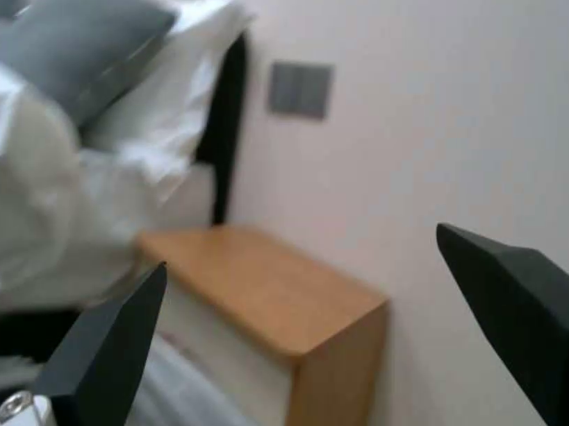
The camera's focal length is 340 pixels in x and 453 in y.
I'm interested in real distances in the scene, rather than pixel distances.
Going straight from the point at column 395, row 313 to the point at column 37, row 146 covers 65.9 centimeters.
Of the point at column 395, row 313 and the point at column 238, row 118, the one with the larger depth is the point at column 238, row 118.
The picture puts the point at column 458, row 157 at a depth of 61.5 centimeters.
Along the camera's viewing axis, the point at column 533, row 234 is 55.0 centimeters out.
